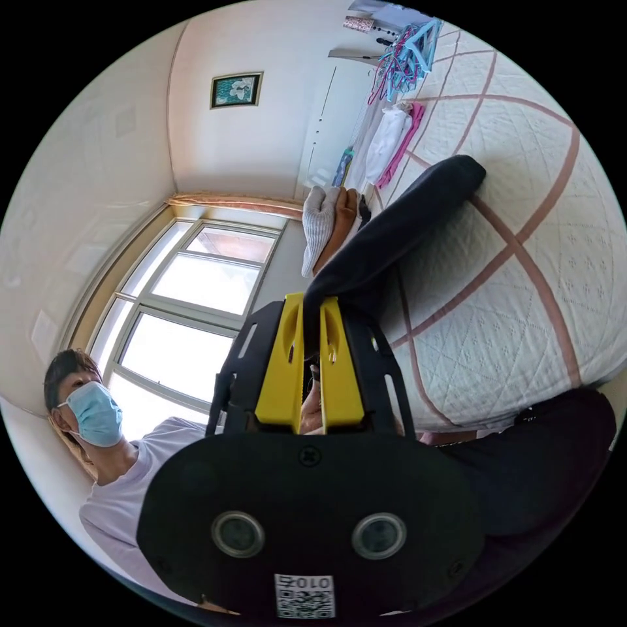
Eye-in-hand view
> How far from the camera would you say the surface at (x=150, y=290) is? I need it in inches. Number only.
52.1
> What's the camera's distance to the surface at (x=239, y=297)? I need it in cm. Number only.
159.1
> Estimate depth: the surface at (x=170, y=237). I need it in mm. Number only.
1778
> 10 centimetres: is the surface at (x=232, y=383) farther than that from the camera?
No.
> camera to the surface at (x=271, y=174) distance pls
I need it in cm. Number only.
168.7
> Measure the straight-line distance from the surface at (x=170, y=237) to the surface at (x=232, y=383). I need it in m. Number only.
2.728
